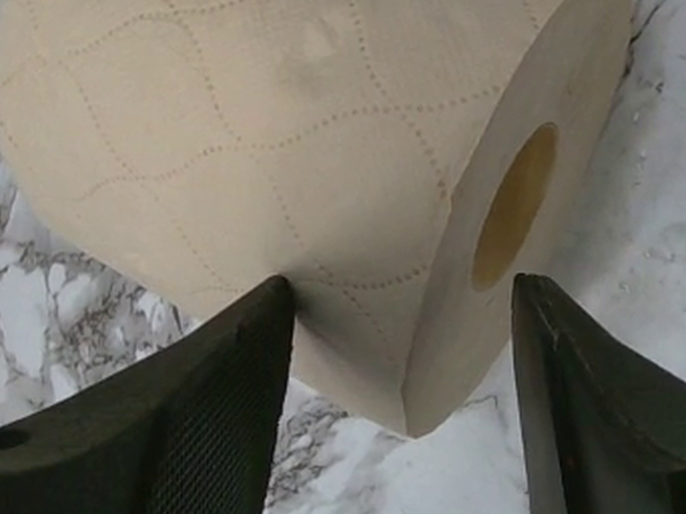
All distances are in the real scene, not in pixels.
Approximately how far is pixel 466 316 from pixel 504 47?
59 millimetres

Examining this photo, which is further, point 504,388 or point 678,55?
point 504,388

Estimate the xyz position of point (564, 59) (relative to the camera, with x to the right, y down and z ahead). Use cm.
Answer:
(4.2, -3.7, 14.2)

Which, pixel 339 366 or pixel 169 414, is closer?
pixel 169 414

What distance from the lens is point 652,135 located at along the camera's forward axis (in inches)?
7.76

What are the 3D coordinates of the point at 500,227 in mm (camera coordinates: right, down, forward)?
(35, -6, 171)

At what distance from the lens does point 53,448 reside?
76 millimetres

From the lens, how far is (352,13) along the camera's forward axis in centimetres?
13.2

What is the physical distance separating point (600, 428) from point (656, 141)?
0.460 ft

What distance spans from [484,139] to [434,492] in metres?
0.180

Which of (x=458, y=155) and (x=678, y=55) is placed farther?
(x=678, y=55)

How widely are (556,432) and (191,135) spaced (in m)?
0.082

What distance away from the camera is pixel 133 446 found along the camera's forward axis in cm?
7.8

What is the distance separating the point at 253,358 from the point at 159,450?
0.038 metres

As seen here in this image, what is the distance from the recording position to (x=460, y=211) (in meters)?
0.126

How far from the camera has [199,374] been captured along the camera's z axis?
0.098 metres

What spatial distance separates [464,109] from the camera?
121 millimetres

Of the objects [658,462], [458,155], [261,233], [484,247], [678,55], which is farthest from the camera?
[678,55]

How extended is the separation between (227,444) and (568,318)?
0.051m

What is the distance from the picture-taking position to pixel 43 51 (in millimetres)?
157

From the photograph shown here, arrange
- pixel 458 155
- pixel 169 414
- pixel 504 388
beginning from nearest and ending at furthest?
pixel 169 414
pixel 458 155
pixel 504 388

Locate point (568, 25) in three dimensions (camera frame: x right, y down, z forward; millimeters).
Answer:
(41, -42, 135)

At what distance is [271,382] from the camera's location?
0.426 feet
